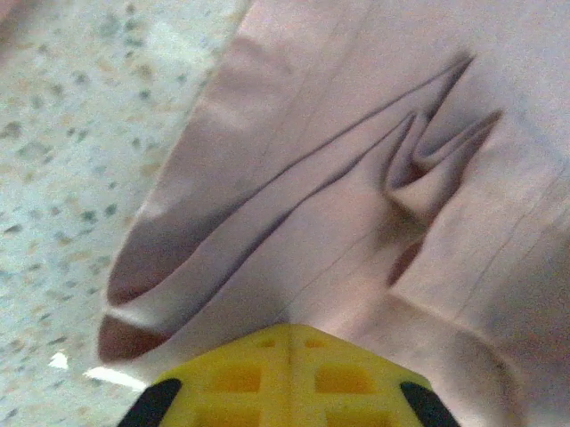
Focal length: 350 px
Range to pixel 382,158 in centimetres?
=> 9.6
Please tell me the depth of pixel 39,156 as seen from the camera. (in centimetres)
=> 7.1
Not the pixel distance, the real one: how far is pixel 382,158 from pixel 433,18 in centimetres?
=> 4.0
